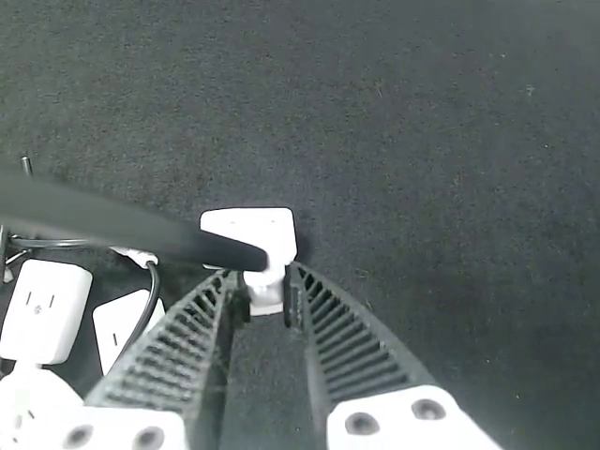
1. How far away does the point at [361, 124] sit from the point where this was shot? (in cm)
27.4 cm
2. How far away does the point at [480, 88] sit from the point where this was shot? (in cm)
28.3 cm
3. How far away does the point at [412, 301] sit from the point where this was shot? (in cm)
22.2 cm
4. How far away does the point at [396, 202] sit from the point where this was shot? (in cm)
24.8 cm
